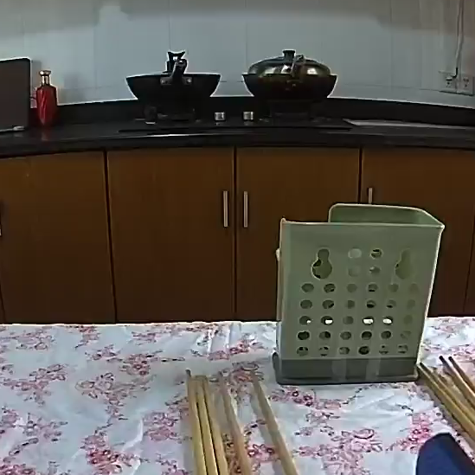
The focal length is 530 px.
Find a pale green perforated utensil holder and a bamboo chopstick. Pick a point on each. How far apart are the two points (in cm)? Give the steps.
Pale green perforated utensil holder: pixel (358, 272), depth ≈ 41.5 cm
Bamboo chopstick: pixel (262, 404), depth ≈ 42.2 cm
Gap across the image ≈ 13.2 cm
Depth gap = 42.2 - 41.5 = 0.7 cm
Distance = √(gap across the image² + depth gap²) = √(13.2² + 0.7²) = 13.2 cm
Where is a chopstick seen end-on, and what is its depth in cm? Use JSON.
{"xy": [195, 424], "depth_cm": 39.5}
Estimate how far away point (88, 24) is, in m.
1.900
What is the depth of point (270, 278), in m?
1.662
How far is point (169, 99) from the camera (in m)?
1.657
